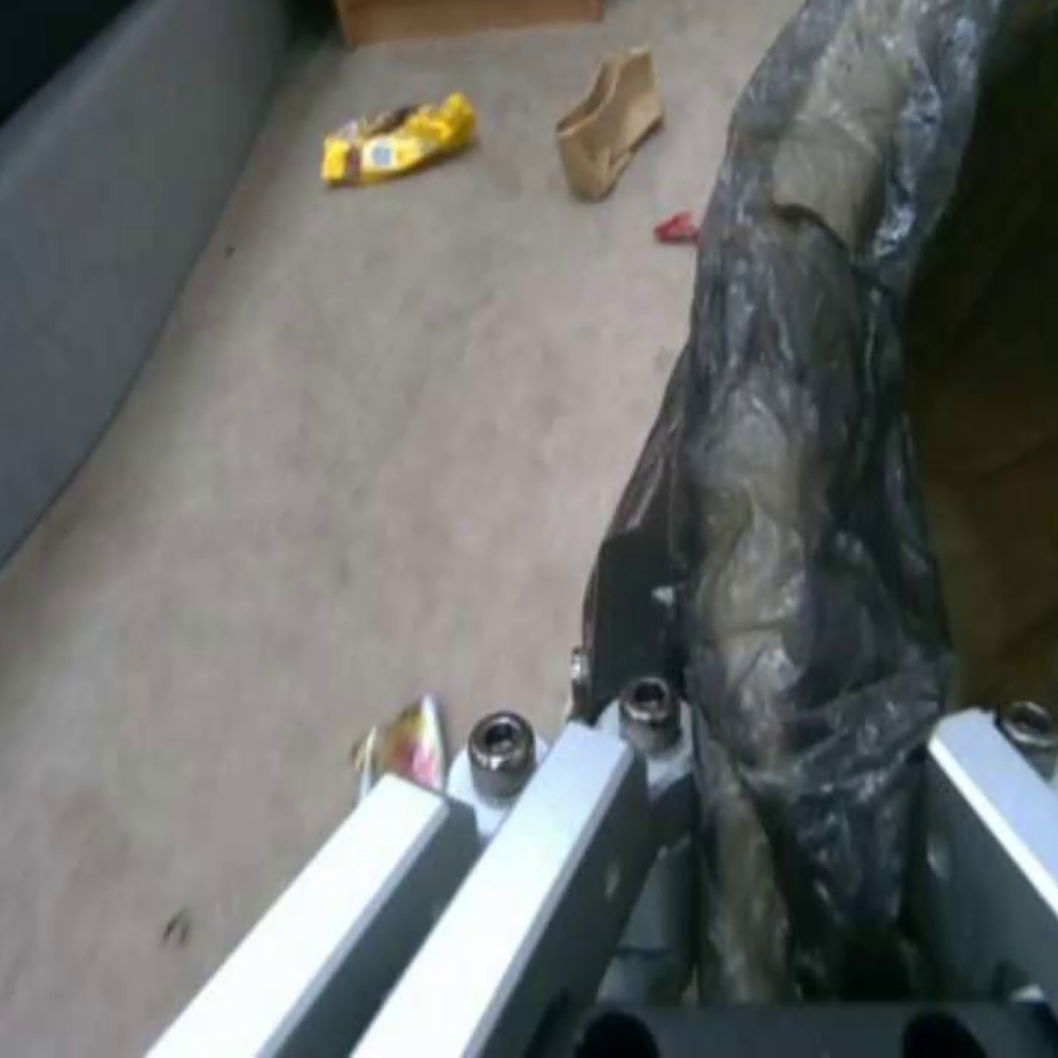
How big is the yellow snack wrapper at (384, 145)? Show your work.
True span ≈ 18.8 cm
Endpoints: (322, 162), (476, 121)
Apparent span = √((476 − 322)² + (162 − 121)²) = 159 px
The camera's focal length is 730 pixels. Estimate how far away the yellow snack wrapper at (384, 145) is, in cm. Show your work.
Depth = focal length × true span / apparent span = 730 × 18.8 / 159 = 86.3 cm
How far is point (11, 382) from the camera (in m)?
0.573
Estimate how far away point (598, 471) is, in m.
0.590
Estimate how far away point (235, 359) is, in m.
0.711
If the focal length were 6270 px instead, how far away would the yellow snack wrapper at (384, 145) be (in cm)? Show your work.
Depth = focal length × true span / apparent span = 6270 × 18.8 / 159 = 741.4 cm
